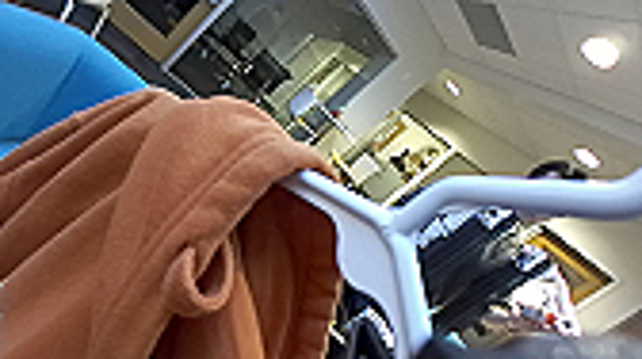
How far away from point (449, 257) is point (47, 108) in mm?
1250

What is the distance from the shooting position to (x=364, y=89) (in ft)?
12.123

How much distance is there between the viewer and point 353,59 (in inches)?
148.62

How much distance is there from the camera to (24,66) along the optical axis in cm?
67.8

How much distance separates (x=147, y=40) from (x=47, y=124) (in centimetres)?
281.6

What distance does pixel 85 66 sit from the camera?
816 millimetres

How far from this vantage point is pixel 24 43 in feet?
2.212

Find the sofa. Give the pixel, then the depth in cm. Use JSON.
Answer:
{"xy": [47, 78], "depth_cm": 73.5}

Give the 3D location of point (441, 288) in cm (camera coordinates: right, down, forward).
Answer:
(47.2, 37.6, 129.2)

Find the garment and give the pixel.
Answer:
(143, 219)

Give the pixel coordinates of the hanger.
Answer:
[384,250]

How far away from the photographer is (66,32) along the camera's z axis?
78.2cm

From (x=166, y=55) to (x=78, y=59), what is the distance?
109.89 inches

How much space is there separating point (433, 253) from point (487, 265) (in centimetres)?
20.9

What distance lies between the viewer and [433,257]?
1230 millimetres

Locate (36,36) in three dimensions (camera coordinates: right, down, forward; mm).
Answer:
(-576, -315, 700)

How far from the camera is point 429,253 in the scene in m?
1.232
